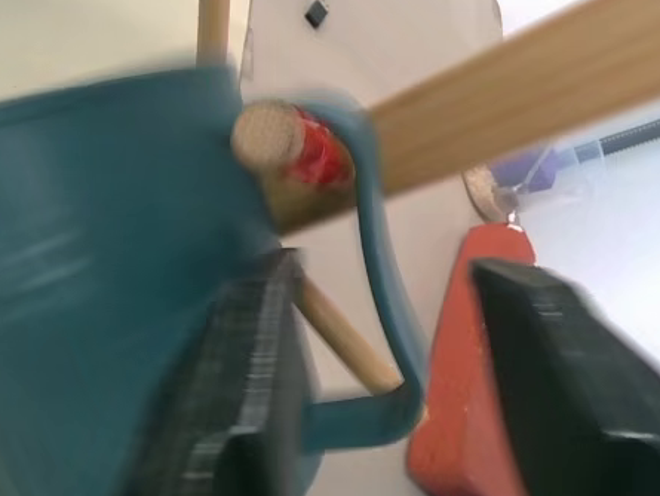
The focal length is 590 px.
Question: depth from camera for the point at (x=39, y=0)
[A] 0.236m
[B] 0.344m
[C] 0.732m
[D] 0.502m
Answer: [A] 0.236m

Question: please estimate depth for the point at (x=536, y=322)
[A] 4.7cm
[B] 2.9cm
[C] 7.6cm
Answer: [C] 7.6cm

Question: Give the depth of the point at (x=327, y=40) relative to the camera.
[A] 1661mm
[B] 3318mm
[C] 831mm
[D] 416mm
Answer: [D] 416mm

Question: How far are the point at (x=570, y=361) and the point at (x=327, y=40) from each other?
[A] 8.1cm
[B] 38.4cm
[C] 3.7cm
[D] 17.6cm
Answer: [B] 38.4cm

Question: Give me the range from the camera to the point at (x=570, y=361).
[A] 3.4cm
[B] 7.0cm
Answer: [B] 7.0cm

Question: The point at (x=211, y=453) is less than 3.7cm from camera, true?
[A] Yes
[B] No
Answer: [B] No

